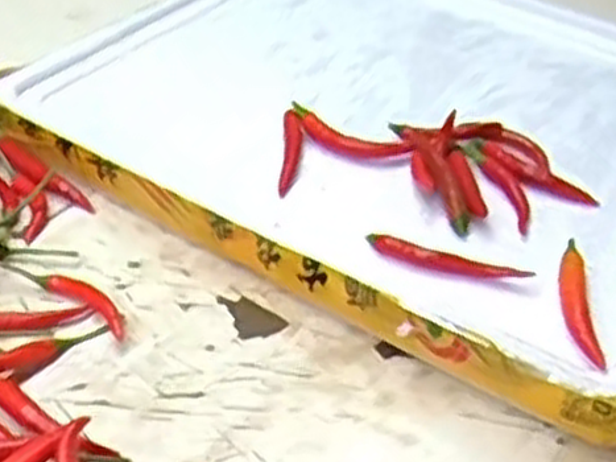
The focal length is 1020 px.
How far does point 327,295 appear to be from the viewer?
475 millimetres

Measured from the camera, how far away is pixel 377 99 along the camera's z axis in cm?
60.0

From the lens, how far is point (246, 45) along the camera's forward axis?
0.655 m

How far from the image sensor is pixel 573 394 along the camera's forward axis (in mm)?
405

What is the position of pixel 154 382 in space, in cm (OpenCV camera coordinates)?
(-6.9, 6.8, 46.1)

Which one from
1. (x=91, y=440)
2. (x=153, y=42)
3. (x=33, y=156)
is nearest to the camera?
(x=91, y=440)

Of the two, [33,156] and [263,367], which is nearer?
[263,367]

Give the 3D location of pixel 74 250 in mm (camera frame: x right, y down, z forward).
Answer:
(-119, 10, 530)

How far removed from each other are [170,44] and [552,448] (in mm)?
363

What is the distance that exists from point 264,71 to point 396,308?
0.780 ft

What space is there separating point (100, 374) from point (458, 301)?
0.166 meters

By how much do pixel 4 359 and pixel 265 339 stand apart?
0.383 feet

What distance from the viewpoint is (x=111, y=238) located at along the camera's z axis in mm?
540

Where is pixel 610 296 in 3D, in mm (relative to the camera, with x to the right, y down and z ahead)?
(136, 29, 450)

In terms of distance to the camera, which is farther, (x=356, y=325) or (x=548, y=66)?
(x=548, y=66)

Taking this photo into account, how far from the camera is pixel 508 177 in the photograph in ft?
1.725

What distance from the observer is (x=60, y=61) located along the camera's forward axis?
622 millimetres

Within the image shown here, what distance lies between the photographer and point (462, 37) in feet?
2.139

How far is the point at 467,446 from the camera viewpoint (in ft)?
1.407

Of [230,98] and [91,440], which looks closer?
[91,440]

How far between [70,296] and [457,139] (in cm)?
22.1

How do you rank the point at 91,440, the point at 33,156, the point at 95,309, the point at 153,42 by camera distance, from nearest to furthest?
the point at 91,440
the point at 95,309
the point at 33,156
the point at 153,42

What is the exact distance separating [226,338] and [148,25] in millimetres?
261
